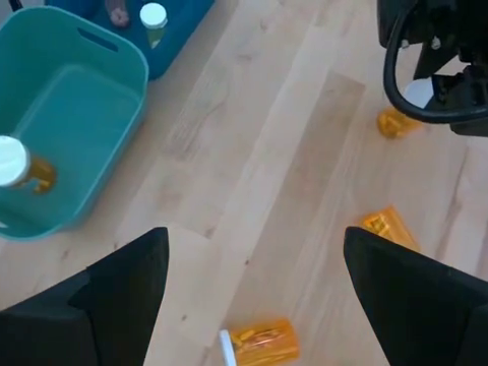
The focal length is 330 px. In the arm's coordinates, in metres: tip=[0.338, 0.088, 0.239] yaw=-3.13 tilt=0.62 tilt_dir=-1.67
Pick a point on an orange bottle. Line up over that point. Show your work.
Orange bottle: pixel (261, 345)
Where the gripper would land: (221, 265)
Gap right in the image ≈ 0.036 m
Gap up in the image ≈ -0.071 m
Image right, in the arm's axes = (cos(yaw), sin(yaw)) = (cos(-3.13), sin(-3.13)) = (-1.000, -0.012)
Image up, in the arm's axes = (-sin(yaw), cos(yaw)) = (0.012, -1.000)
Move = gap right × image right + gap up × image up = 0.036 × (-1.000, -0.012) + (-0.071) × (0.012, -1.000) = (-0.037, 0.071) m
Target = tip + move = (0.338, 0.088) + (-0.037, 0.071) = (0.301, 0.159) m
Distance to move = √((-0.037)² + 0.071²) = 0.080 m
Already lined up (within 0.02 m)? 0.080 ≥ 0.02, so no
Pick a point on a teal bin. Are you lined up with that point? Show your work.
Teal bin: pixel (49, 90)
Where the gripper would land: (221, 265)
Gap right in the image ≈ -0.197 m
Gap up in the image ≈ 0.192 m
Image right, in the arm's axes = (cos(yaw), sin(yaw)) = (cos(-3.13), sin(-3.13)) = (-1.000, -0.012)
Image up, in the arm's axes = (-sin(yaw), cos(yaw)) = (0.012, -1.000)
Move = gap right × image right + gap up × image up = -0.197 × (-1.000, -0.012) + 0.192 × (0.012, -1.000) = (0.199, -0.190) m
Target = tip + move = (0.338, 0.088) + (0.199, -0.190) = (0.537, -0.102) m
Distance to move = √(0.199² + (-0.190)²) = 0.275 m
Lined up (within 0.02 m)? 0.275 ≥ 0.02, so no
